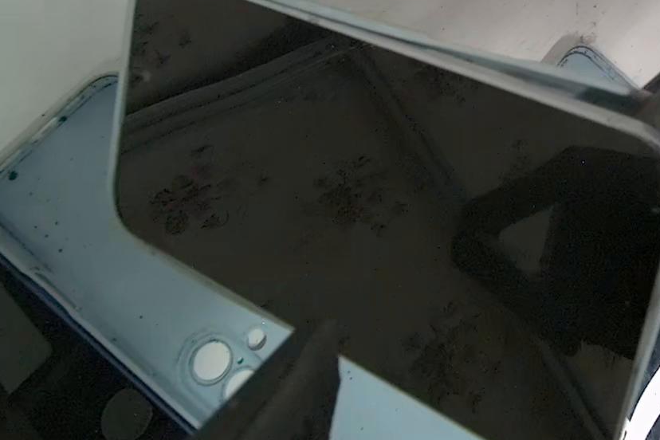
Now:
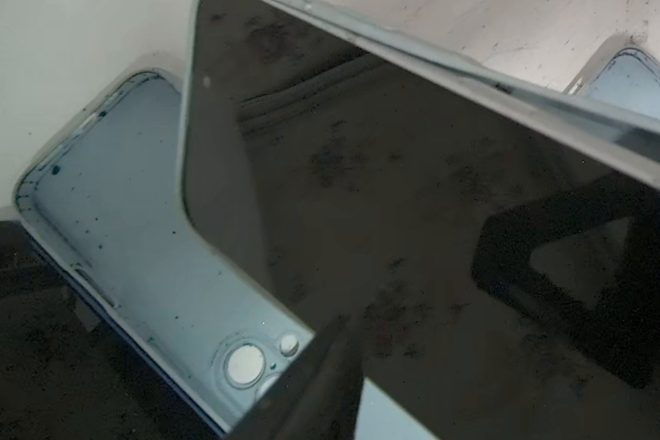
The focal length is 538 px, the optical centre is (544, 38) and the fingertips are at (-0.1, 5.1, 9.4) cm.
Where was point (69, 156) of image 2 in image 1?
[27, 161]
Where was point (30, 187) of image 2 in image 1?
out of view
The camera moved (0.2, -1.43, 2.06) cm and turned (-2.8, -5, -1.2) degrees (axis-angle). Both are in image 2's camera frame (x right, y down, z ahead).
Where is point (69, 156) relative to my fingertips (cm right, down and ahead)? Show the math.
Same point in image 1: (27, 161)
Lens distortion: small
Without the rotation = (27, 161) rotated by (2.8, 5, 1.2) degrees = (113, 116)
Disparity in x = 113 - 69 = 44 px
Pixels from centre = 113 - 544 = -431 px
Depth = (focal length · move right - pixels from centre · move ahead) / disparity = (538 · 0.2 - (-431) · 2.06) / 44 = (107.6 - (-887.86)) / 44 = 995.46 / 44 = 22.6 cm
Right of the camera ≈ -20.0 cm
Down from the camera ≈ 4.7 cm
Offset = (right, down, depth) - fingertips = (-20.0, 4.7, 22.6) - (-0.1, 5.1, 9.4) = (-19.9, -0.4, 13.2) cm
If I closed now, would that point be between the fingertips? no
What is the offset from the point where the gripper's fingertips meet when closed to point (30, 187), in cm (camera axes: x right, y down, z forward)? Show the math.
Same point in image 1: out of view, so can't triangulate
Estimated depth ≈ 22.6 cm
Right of the camera ≈ -21.6 cm
Down from the camera ≈ 5.9 cm
Offset = (right, down, depth) - fingertips = (-21.6, 5.9, 22.6) - (-0.1, 5.1, 9.4) = (-21.5, 0.8, 13.2) cm
If I closed now, would that point be between the fingertips? no
